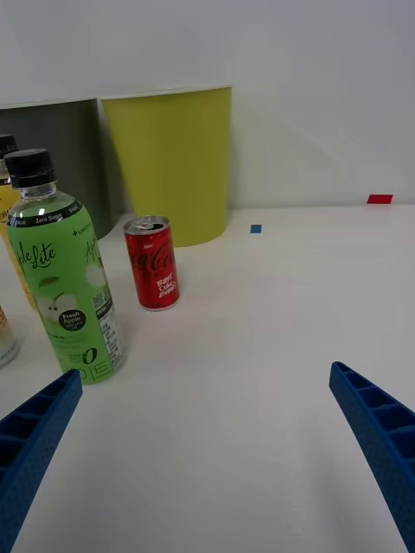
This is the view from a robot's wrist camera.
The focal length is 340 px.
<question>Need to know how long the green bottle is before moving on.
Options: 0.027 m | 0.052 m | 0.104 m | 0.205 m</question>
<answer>0.205 m</answer>
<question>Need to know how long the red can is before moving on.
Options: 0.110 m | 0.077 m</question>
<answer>0.110 m</answer>
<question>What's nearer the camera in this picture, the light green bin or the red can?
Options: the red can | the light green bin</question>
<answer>the red can</answer>
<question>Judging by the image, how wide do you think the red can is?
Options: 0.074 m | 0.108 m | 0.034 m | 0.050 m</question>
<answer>0.050 m</answer>
